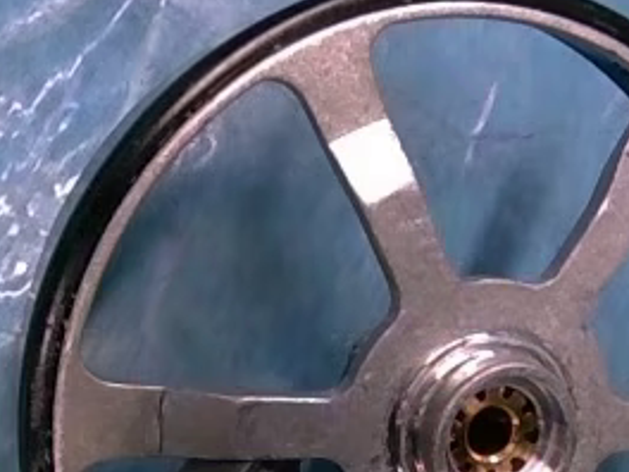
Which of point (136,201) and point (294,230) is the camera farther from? point (294,230)
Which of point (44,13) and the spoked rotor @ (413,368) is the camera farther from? point (44,13)
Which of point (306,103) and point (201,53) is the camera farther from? point (201,53)
